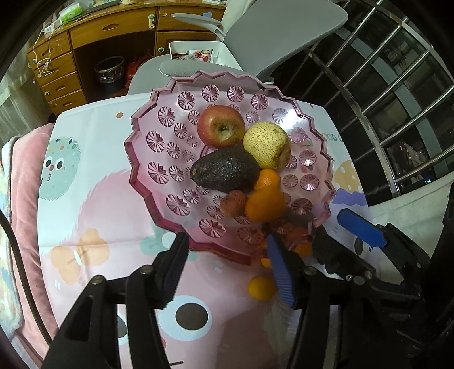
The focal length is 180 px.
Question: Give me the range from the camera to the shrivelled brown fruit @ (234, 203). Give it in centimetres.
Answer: 19.3 cm

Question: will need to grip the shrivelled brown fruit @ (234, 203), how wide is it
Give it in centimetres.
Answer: 2.8 cm

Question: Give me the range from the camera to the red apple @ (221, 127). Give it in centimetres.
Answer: 21.4 cm

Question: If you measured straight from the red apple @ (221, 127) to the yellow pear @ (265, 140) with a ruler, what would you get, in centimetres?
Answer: 5.9 cm

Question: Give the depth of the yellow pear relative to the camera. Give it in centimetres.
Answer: 20.5 cm

